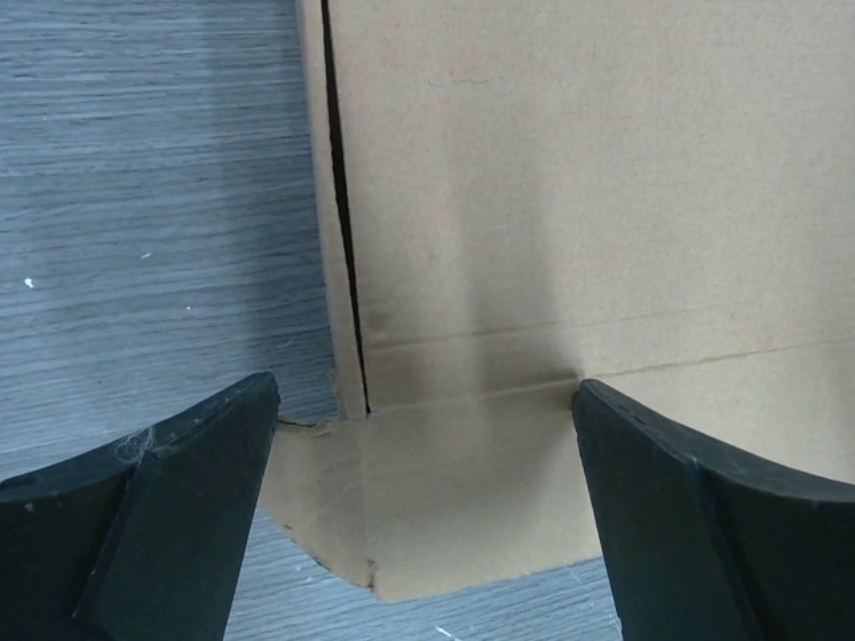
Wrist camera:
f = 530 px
To reach the box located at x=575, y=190, the hand has to go right.
The along-axis distance from the fingertips to the box works out to 1.3 in.
